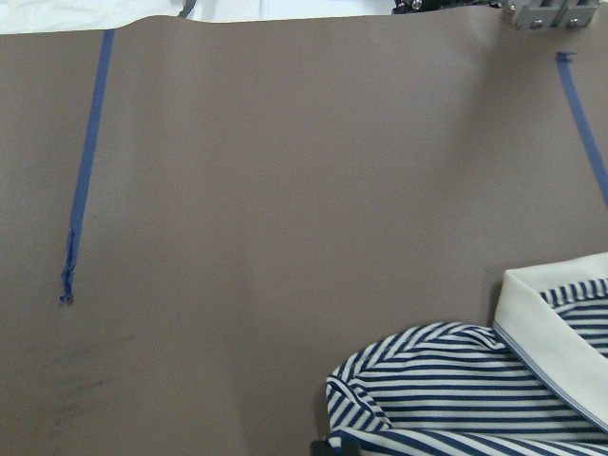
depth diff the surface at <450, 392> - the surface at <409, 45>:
-11.8 centimeters
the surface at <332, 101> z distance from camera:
36.9 centimeters
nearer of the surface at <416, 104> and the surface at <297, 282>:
The surface at <297, 282>
